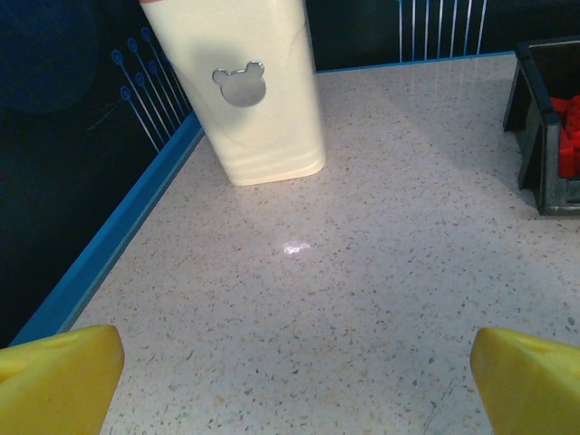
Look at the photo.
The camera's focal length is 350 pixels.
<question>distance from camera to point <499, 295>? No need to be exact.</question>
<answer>252 mm</answer>
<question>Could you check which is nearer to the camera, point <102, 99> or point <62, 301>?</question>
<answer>point <62, 301></answer>
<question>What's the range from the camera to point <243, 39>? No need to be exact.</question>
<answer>287 mm</answer>
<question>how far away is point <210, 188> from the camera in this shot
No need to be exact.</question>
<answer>423 mm</answer>
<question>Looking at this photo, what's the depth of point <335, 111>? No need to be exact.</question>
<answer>481 mm</answer>
